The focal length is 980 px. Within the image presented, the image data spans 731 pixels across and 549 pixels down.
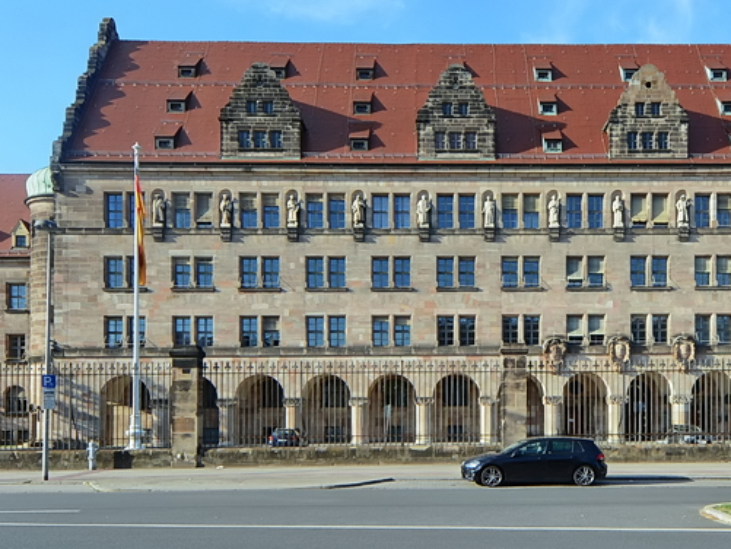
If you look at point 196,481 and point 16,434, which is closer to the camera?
point 196,481

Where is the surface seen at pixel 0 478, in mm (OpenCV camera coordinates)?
(-9717, 5458, 27286)

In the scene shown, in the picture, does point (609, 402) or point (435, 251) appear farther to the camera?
point (435, 251)

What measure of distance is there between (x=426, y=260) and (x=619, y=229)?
379 inches

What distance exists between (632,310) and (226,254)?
20005 millimetres

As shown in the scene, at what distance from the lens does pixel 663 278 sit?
4726cm

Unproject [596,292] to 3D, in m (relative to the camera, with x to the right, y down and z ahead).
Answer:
(11.39, 0.88, 47.37)

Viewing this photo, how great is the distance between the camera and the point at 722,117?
163 ft

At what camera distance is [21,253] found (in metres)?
60.8

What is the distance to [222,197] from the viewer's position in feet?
159

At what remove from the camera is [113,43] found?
178ft

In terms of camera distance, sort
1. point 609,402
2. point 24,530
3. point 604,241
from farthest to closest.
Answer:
point 604,241
point 609,402
point 24,530

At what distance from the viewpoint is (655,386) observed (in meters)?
46.7

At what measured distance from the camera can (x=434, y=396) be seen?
48.3 metres

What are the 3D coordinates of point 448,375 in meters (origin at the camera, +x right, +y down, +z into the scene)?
(4.17, 4.99, 48.18)

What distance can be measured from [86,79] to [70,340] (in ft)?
44.0

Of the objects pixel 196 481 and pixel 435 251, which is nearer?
pixel 196 481

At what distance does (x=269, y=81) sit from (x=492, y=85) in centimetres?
1192

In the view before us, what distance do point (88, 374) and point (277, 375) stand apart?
873 cm

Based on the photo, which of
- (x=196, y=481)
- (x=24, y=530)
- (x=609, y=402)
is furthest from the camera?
(x=609, y=402)

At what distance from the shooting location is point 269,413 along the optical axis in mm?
49305

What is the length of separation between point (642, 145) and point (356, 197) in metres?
14.6

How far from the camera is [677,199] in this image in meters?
47.5
